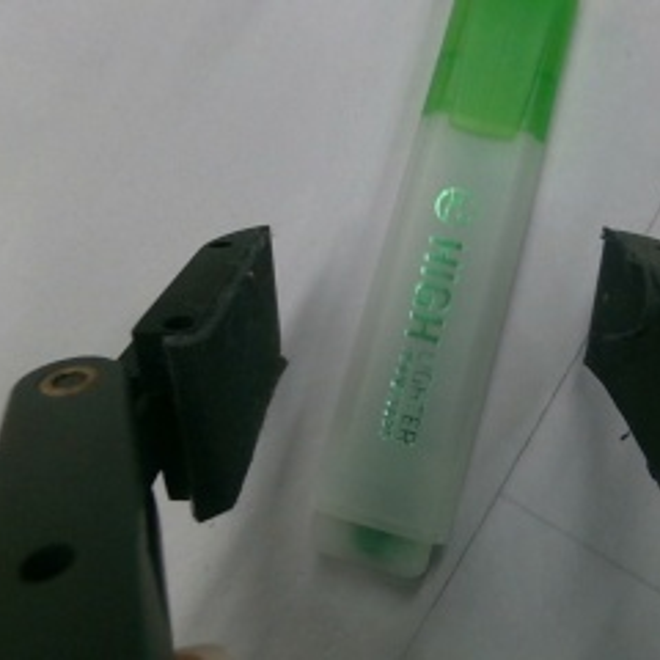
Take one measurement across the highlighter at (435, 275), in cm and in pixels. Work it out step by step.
Physical span ~ 2.4 cm
Endpoints: (381, 262), (509, 294)
Apparent span = sqrt((509 - 381)**2 + (294 - 262)**2) = 132 px
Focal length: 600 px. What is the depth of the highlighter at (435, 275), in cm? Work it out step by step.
Distance from the camera = focal length * physical span / apparent span = 600 * 2.4 / 132 = 10.9 cm
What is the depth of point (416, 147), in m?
0.111
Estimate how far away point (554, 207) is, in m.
0.120
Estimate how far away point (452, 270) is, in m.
0.105
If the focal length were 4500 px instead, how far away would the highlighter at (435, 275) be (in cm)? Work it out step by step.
Distance from the camera = focal length * physical span / apparent span = 4500 * 2.4 / 132 = 81.8 cm
